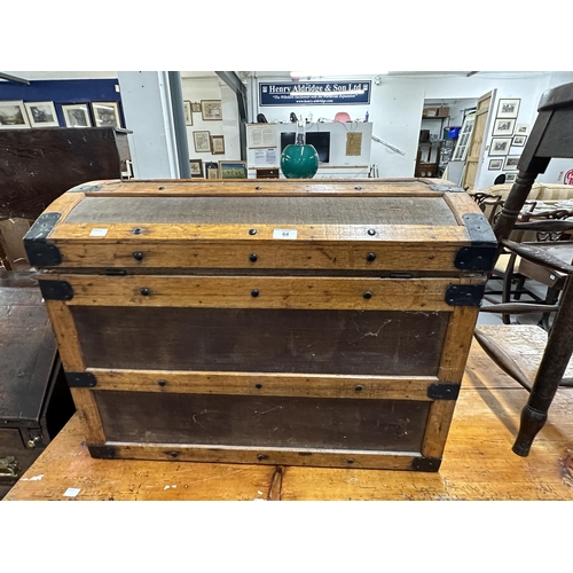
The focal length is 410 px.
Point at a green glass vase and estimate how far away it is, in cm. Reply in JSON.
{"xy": [299, 157], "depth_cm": 193.9}
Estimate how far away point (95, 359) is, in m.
1.439
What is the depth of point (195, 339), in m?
1.404
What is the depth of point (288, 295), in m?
1.317
